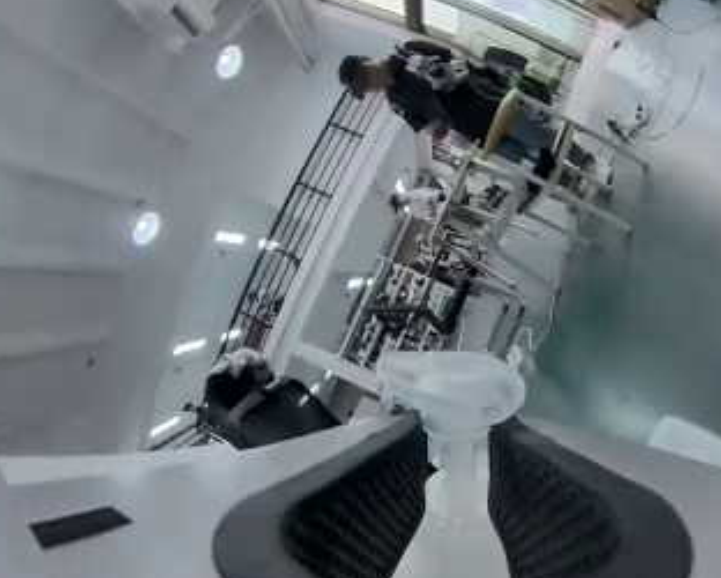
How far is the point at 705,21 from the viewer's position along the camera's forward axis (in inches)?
31.11

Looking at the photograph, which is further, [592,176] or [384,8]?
[384,8]

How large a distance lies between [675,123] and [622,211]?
0.444 metres

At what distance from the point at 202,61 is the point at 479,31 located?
14.761 ft

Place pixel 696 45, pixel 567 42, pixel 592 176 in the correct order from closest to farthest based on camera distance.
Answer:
pixel 696 45
pixel 592 176
pixel 567 42

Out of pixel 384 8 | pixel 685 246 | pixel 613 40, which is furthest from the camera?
pixel 384 8

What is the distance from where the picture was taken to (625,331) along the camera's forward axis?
0.901 m

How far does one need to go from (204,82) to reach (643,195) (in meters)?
6.563

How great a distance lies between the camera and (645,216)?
979 mm

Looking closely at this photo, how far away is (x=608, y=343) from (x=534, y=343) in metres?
0.632

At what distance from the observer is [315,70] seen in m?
5.995

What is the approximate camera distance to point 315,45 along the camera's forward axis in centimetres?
584.1

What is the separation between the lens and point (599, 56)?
2354 mm

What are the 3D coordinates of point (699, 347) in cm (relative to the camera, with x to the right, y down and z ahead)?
(76.7, 17.0, 57.1)

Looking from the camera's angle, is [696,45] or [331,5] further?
[331,5]

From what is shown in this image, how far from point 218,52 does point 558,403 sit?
6.532 m

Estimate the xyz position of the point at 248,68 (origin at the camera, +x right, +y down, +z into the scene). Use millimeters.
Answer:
(-2216, -3862, 5686)

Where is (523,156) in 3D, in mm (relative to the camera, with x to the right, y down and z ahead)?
(656, -548, 1255)

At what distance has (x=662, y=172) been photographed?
3.093 ft

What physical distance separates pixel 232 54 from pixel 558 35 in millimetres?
5027

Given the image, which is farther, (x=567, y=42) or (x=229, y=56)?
(x=229, y=56)

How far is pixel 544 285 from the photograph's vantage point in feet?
5.813

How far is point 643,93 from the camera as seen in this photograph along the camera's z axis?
1286 millimetres
